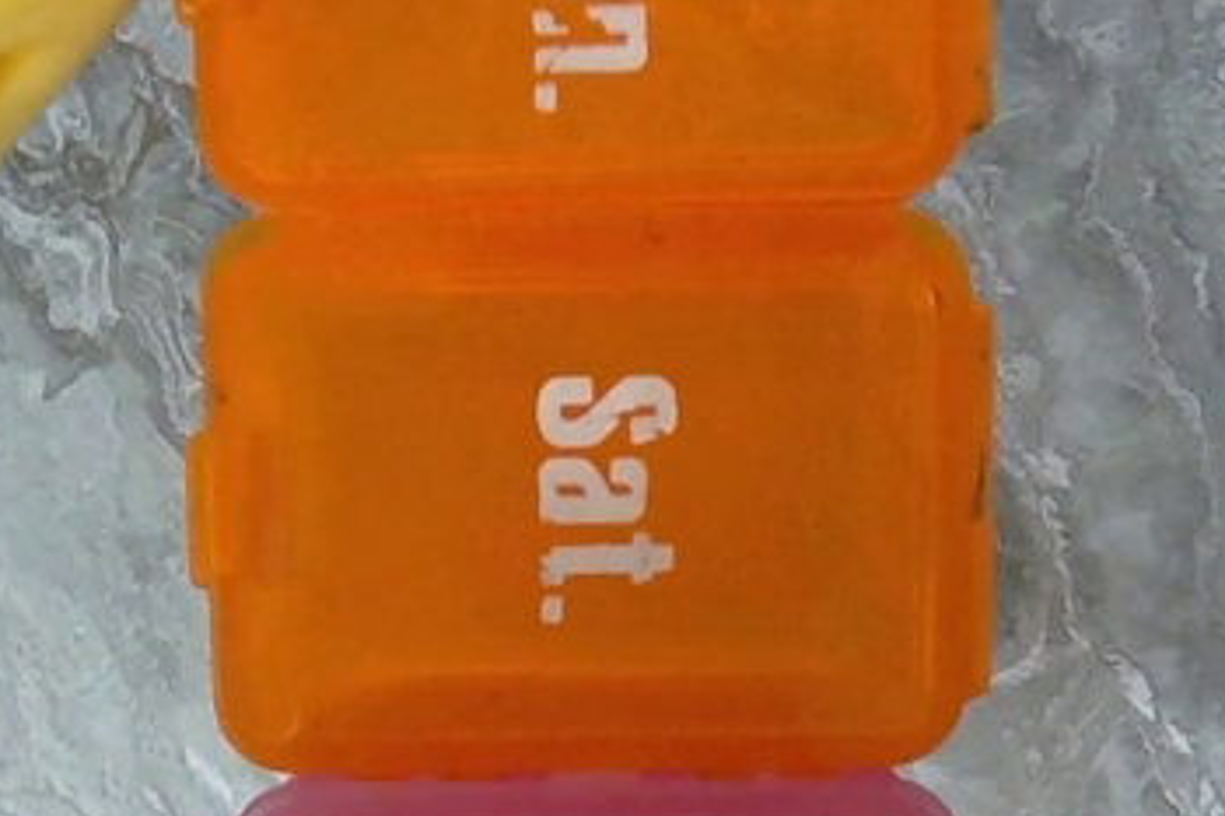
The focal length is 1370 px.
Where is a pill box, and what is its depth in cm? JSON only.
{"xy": [582, 492], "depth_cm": 6.8}
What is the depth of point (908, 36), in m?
0.067
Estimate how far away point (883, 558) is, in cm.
6.8
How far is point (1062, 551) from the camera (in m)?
0.197
